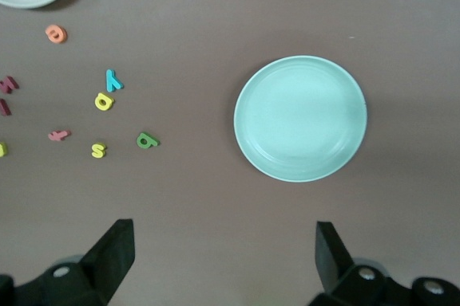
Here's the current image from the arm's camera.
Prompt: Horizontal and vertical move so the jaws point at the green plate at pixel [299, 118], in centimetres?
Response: right 10cm, up 2cm

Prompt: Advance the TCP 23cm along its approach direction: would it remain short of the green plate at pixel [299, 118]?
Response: yes

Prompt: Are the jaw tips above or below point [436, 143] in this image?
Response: below

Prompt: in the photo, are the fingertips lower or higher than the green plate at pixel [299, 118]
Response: lower

